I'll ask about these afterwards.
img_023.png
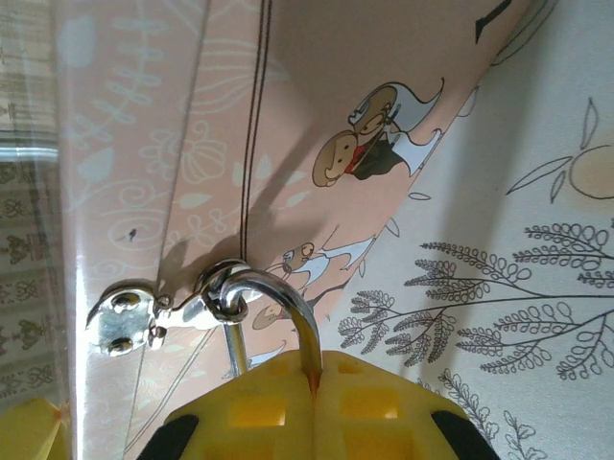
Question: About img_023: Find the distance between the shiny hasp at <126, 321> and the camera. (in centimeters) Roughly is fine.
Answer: 8 cm

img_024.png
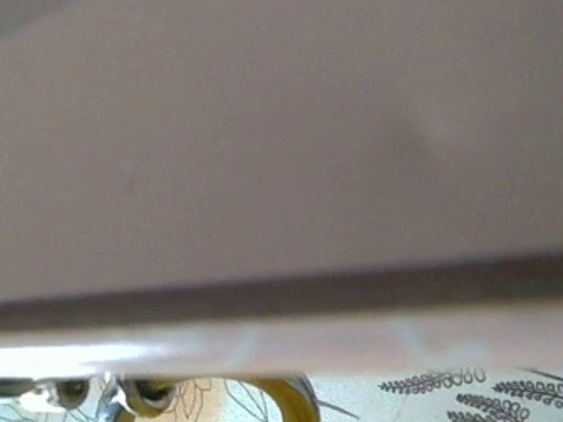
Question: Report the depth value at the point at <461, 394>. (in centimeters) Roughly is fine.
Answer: 10 cm

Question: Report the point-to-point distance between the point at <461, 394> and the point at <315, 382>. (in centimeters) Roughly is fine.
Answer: 3 cm

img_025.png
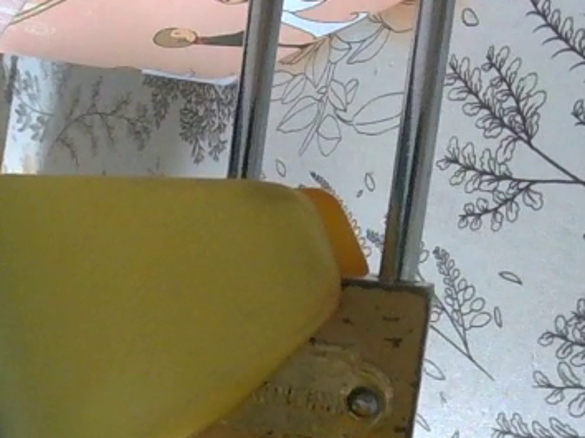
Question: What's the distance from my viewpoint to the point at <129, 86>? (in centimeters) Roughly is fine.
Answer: 26 cm

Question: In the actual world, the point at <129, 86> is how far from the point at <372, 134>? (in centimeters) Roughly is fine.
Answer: 14 cm

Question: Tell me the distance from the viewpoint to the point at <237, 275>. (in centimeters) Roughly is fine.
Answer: 6 cm

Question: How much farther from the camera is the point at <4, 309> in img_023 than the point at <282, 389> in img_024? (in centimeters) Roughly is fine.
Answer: 51 cm

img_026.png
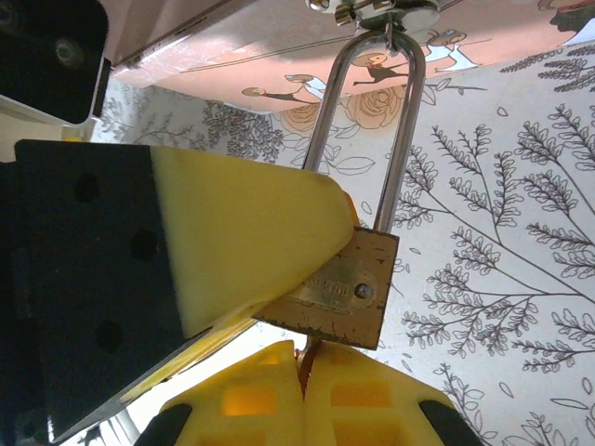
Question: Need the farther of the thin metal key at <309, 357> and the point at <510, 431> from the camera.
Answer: The point at <510, 431>

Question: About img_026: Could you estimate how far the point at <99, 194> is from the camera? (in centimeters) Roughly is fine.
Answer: 7 cm

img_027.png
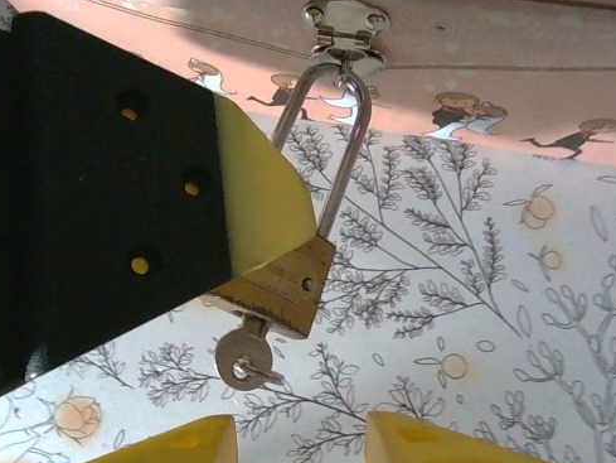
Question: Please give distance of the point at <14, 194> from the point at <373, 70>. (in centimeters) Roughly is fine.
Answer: 11 cm

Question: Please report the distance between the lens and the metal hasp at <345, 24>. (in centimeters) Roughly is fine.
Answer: 14 cm

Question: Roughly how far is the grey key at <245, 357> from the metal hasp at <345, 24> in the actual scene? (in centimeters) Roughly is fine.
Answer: 9 cm

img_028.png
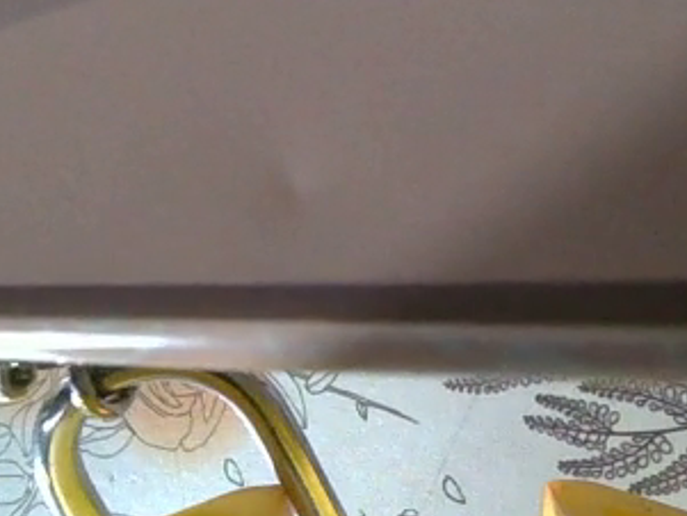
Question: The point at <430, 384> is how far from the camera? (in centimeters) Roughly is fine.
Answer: 13 cm

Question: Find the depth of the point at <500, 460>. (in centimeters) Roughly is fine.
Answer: 12 cm

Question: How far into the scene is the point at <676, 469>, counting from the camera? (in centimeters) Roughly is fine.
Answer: 11 cm

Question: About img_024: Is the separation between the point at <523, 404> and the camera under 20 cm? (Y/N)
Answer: Y

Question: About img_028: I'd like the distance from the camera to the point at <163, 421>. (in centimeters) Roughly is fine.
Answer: 15 cm

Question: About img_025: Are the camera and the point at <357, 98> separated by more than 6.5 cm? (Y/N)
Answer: Y

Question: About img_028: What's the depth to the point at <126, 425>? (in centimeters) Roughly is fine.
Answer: 16 cm

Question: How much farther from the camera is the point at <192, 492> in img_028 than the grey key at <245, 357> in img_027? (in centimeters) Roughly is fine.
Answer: 4 cm

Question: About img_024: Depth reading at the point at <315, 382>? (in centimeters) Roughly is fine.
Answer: 12 cm

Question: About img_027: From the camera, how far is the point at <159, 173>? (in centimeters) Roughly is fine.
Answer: 9 cm

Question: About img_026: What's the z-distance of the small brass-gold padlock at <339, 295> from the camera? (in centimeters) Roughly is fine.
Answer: 8 cm

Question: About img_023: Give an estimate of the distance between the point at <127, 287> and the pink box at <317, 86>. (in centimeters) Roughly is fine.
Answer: 5 cm

